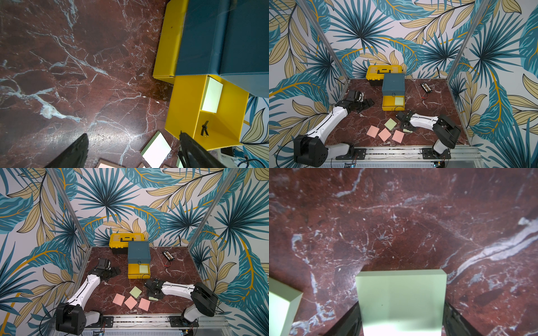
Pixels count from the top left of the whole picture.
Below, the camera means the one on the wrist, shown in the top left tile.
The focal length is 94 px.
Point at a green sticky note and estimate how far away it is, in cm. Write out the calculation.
Location: (212, 97)
Edges: (208, 111), (216, 80)
Size in the image = √((216 - 208)² + (111 - 80)²) = 32 px
Actual size ≈ 7.7 cm
Distance from the camera = focal length × actual size / size in the image = 94 × 7.7 / 32 = 22.6 cm
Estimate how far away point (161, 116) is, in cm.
28.8
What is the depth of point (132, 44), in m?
0.237
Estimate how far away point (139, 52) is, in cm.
24.7
